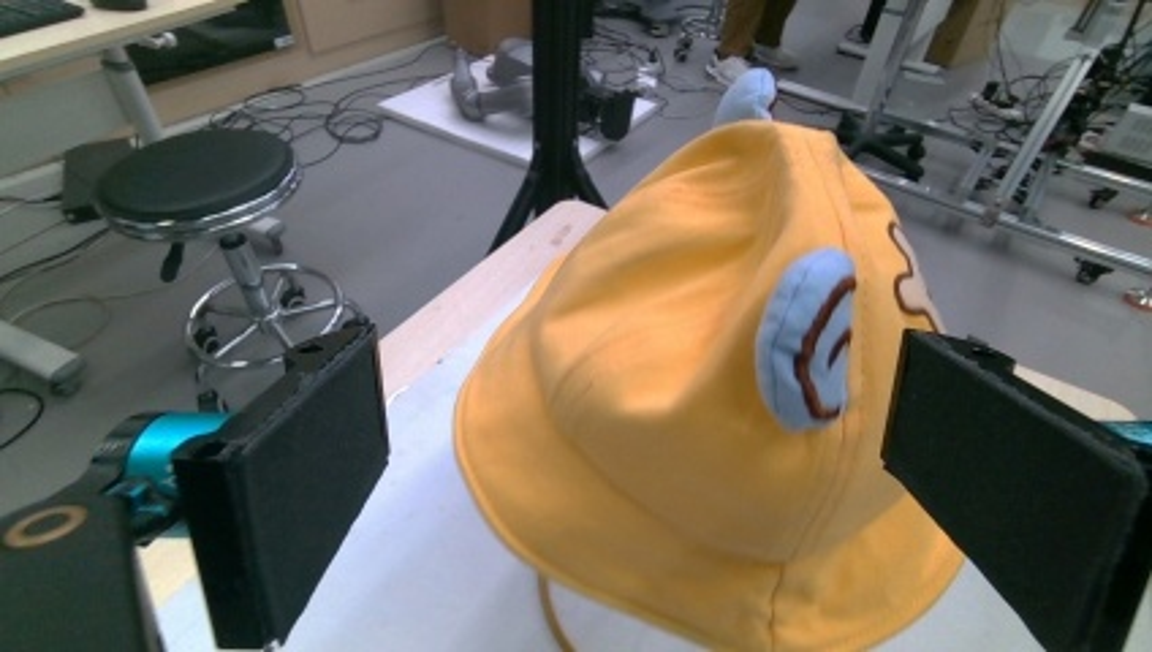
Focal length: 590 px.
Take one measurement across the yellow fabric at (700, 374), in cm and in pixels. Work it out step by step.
True size: about 17.2 cm
Edges: (578, 246), (924, 607)
Apparent size = sqrt((924 - 578)^2 + (607 - 246)^2) = 500 px
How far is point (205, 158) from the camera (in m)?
1.027
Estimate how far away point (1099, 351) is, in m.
1.465
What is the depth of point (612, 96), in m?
2.017
